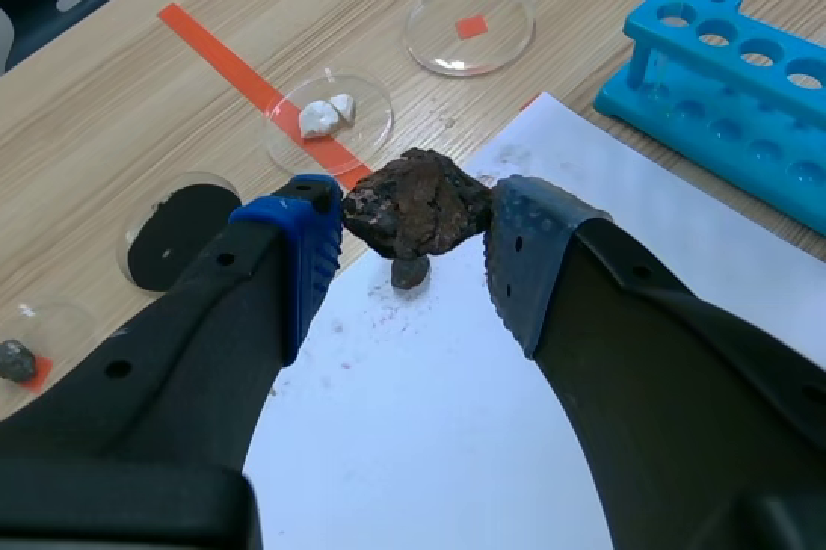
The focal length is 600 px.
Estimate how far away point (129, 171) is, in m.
0.443
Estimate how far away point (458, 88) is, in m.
0.412
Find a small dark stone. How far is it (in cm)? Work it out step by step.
Location: (12, 360)
Endpoints: (12, 340), (12, 380)
Span in pixels = 380 - 340 = 40 px
Physical span: about 2.3 cm
Distance from the camera = focal length * physical span / span in pixels = 600 * 2.3 / 40 = 34.5 cm
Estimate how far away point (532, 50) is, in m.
0.415
